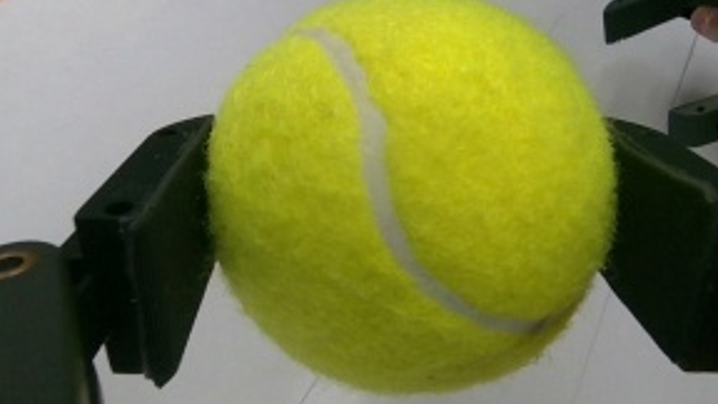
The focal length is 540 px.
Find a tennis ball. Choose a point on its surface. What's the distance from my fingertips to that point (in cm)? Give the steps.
Where the fingertips would meet: pixel (390, 176), depth ≈ 10.8 cm
Tennis ball: pixel (412, 178), depth ≈ 5.9 cm
Ahead = object depth - fingertip depth = 5.9 - 10.8 = -4.9 cm
Right of the fingertips ≈ 0.0 cm
Down from the fingertips ≈ 0.2 cm
Total distance = √(ahead² + right² + down²) = √((-4.9)² + 0.0² + 0.2²) = 4.9 cm
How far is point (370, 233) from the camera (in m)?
0.06
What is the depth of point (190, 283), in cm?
8.7
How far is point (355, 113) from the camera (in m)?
0.06
